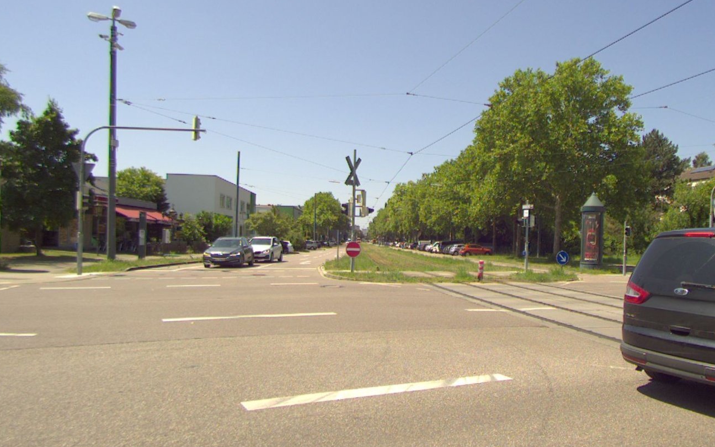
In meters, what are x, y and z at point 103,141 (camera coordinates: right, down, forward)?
(-11.01, -3.42, 24.66)

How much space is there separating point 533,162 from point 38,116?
32.2 metres

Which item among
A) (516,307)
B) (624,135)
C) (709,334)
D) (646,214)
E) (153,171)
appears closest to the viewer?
(709,334)

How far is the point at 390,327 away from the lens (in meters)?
8.72

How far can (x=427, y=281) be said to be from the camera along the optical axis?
18.5 metres

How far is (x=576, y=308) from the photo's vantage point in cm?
1217

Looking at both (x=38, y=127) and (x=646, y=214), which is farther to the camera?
(x=646, y=214)

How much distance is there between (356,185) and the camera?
945 inches

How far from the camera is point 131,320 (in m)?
8.80

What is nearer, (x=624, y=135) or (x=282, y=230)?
(x=624, y=135)

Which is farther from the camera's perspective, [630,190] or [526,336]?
[630,190]

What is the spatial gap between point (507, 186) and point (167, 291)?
3790cm

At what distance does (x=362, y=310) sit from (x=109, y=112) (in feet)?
62.6

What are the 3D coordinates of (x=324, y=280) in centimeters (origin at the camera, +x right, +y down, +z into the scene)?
(-101, 172, 1697)

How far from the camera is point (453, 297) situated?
43.6 feet

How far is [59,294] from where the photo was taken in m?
12.5

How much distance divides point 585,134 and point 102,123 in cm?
3571

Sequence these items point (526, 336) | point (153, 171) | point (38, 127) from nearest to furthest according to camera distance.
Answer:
point (526, 336)
point (38, 127)
point (153, 171)

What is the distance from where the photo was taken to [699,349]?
4255 millimetres

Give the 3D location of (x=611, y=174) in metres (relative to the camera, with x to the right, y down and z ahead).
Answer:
(18.87, -3.46, 39.24)

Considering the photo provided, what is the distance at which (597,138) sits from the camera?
4163 cm

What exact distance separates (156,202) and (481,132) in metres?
29.6

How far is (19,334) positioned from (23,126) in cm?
2859
